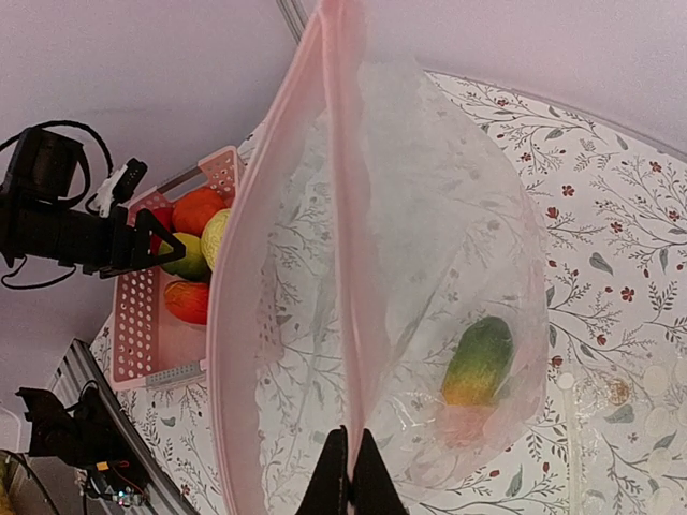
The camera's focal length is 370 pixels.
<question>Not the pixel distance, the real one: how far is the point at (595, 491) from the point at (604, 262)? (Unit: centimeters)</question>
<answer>23.6</answer>
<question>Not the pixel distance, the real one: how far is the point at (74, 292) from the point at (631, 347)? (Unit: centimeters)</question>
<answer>78.5</answer>
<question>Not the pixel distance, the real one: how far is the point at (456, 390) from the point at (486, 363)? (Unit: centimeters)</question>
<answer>3.7</answer>
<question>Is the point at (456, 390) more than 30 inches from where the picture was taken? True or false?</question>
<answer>false</answer>
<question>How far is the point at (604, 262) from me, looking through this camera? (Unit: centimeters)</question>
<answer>32.7</answer>
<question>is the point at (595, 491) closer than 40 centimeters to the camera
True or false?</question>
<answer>true</answer>
